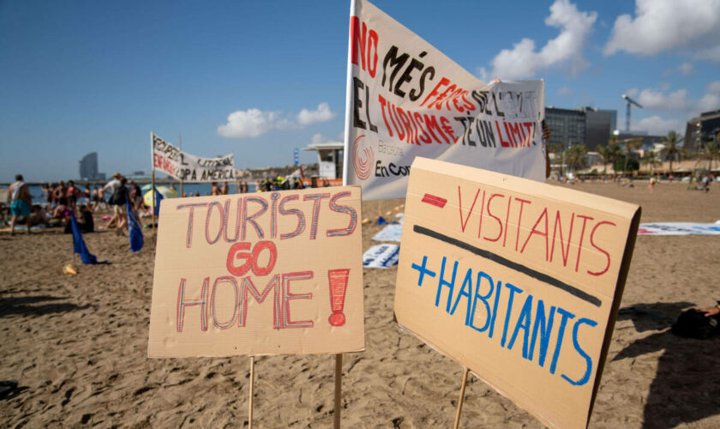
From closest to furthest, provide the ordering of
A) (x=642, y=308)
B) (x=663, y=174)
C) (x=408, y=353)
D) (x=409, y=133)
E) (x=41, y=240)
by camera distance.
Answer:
(x=409, y=133), (x=408, y=353), (x=642, y=308), (x=41, y=240), (x=663, y=174)

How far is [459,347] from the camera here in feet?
5.29

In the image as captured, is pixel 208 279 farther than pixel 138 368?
No

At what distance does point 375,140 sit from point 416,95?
64 centimetres

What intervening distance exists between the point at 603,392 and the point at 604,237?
7.24 feet

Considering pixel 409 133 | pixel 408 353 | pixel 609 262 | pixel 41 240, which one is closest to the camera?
pixel 609 262

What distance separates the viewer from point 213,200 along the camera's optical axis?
6.32 feet

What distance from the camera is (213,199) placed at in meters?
1.93

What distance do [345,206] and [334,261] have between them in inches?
10.8

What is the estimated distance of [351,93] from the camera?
2.35 metres

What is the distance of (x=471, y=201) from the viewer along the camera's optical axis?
1.63 meters

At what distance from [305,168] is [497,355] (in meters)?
42.2

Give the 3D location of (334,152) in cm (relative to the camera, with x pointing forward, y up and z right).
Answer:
(2606, 463, -188)

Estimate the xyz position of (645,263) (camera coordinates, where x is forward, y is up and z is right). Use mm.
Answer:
(6359, -896, 5194)

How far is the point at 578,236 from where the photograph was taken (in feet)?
4.42

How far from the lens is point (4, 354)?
3.47 metres

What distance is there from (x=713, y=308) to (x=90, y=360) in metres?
6.21

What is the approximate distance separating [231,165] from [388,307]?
32.5 feet

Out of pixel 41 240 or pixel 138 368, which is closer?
pixel 138 368

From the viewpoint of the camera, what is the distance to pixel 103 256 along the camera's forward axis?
7.95m

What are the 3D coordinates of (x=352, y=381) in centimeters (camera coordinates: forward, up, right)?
(301, -143, -6)

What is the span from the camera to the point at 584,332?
1.31 meters

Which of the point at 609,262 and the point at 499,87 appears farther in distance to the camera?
the point at 499,87
